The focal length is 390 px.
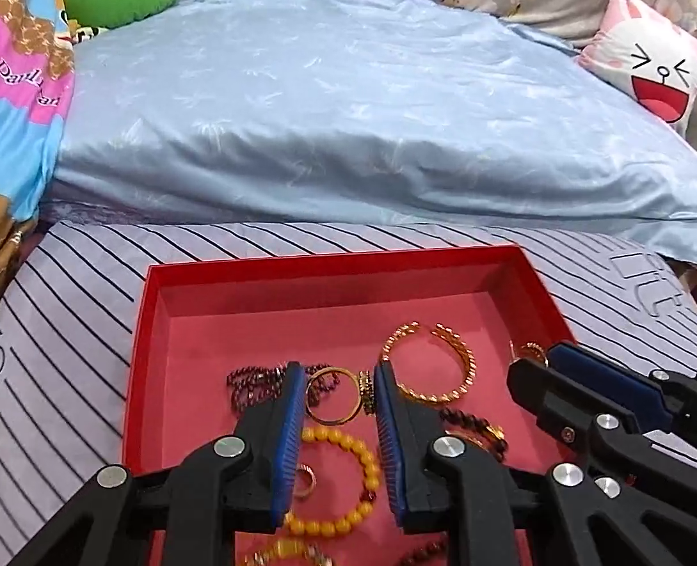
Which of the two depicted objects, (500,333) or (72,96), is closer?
(500,333)

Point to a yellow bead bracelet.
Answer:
[337,481]

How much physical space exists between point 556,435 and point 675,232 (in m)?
0.560

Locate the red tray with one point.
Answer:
(158, 340)

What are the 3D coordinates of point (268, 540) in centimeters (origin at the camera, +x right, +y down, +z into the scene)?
(-3.8, 12.5, 15.8)

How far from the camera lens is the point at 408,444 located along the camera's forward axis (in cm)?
8.3

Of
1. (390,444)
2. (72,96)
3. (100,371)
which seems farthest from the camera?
(72,96)

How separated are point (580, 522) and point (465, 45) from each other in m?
0.823

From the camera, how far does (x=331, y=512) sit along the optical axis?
0.567ft

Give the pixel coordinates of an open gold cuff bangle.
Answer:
[430, 365]

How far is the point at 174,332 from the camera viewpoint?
0.750 ft

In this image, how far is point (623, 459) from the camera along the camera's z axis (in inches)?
2.91

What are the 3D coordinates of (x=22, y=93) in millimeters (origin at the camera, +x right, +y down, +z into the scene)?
(-373, -215, 295)

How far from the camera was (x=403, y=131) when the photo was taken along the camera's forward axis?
1.198ft

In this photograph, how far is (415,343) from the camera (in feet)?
0.804

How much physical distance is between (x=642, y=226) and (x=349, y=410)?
50.9 centimetres

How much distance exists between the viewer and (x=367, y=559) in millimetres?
158

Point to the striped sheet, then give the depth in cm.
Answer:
(69,302), 23.1 cm

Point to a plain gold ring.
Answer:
(331,397)

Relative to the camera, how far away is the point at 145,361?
180 mm

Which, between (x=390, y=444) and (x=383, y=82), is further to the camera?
(x=383, y=82)

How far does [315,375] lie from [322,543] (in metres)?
0.094
